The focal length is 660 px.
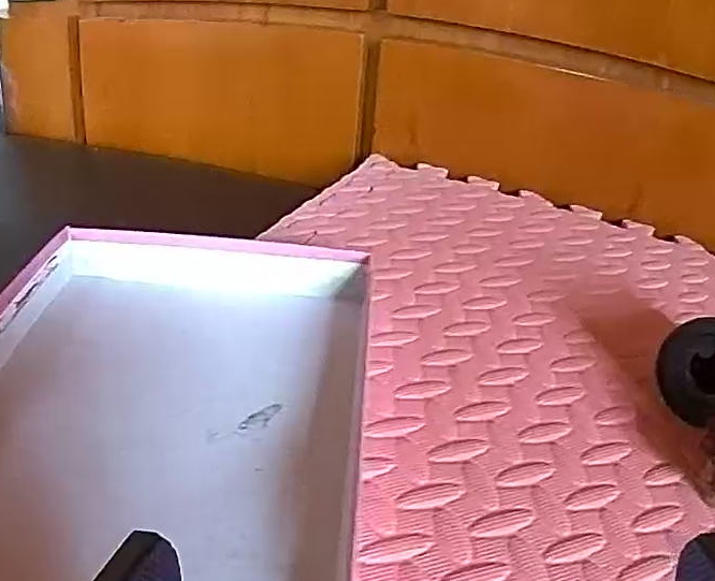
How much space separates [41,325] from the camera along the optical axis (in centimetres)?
32.8

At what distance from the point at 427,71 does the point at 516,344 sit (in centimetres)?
28.6

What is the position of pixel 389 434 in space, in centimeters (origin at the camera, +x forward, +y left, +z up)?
(28.8, -1.4, -6.4)

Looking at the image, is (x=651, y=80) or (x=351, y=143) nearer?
(x=651, y=80)

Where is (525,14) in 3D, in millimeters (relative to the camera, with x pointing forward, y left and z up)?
(484, -128, 222)

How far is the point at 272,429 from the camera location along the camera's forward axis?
279 mm

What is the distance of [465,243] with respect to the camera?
0.452 metres

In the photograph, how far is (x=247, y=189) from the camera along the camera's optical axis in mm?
600

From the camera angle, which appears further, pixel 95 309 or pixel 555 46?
pixel 555 46

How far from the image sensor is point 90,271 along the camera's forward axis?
36.5 centimetres

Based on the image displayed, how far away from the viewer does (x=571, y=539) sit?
0.241 metres

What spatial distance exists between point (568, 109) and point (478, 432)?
1.049ft

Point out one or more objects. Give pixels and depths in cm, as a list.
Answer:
- black cylindrical cap (708, 372): 30.3 cm
- pink interlocking foam mat (517, 511): 25.3 cm

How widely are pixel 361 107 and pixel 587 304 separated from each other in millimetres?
292

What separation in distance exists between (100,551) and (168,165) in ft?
1.644

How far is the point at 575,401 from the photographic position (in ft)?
1.040

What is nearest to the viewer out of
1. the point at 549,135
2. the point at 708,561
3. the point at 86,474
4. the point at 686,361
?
the point at 708,561

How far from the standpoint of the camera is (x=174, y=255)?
36.0 centimetres
